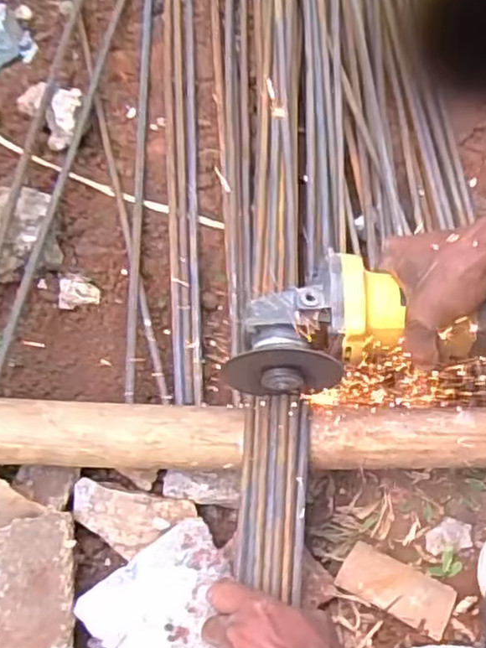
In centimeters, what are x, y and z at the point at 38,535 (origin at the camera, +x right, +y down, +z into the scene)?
(-15.5, 16.6, 51.9)

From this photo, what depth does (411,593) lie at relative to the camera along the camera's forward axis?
0.461 metres

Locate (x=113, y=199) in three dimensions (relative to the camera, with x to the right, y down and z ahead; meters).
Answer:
(-0.114, -0.106, 0.681)

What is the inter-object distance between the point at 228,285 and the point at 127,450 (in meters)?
0.187

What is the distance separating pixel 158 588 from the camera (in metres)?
0.472

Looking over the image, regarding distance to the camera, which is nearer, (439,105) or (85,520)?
(85,520)

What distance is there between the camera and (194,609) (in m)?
0.460

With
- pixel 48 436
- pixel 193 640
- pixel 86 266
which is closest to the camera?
pixel 193 640

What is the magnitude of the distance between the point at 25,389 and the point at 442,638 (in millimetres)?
408

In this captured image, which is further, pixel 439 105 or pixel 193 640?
pixel 439 105

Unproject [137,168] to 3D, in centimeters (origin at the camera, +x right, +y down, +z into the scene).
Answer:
(-9.3, -13.8, 69.4)

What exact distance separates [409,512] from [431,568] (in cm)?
5.0

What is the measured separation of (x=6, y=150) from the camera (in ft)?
2.392

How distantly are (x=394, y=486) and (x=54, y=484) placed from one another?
0.274 m

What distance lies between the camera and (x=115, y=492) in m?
0.538

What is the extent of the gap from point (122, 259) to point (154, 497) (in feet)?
0.753

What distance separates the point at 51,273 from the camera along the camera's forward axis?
0.653m

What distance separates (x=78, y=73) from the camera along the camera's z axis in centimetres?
76.1

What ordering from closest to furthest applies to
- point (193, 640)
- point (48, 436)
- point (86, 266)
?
point (193, 640)
point (48, 436)
point (86, 266)

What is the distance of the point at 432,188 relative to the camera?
2.113 ft

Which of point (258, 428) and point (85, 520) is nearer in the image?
point (258, 428)

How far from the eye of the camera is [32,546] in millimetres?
513

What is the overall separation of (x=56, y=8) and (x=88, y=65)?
0.112 meters
